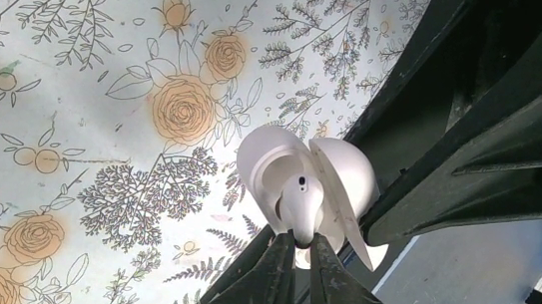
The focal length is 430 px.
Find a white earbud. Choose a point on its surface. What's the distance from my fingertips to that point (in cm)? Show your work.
Where the fingertips would meet: at (301, 242), depth ~ 14.9 cm
White earbud: at (300, 200), depth ~ 13.4 cm
Forward = object depth - fingertip depth = 13.4 - 14.9 = -1.5 cm
Right of the fingertips ~ 0.0 cm
Down from the fingertips ~ -1.5 cm
Distance = sqrt(forward**2 + right**2 + down**2) = sqrt((-1.5)**2 + 0.0**2 + (-1.5)**2) = 2.1 cm
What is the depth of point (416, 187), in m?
0.13
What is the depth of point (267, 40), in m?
0.28
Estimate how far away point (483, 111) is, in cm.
12.1
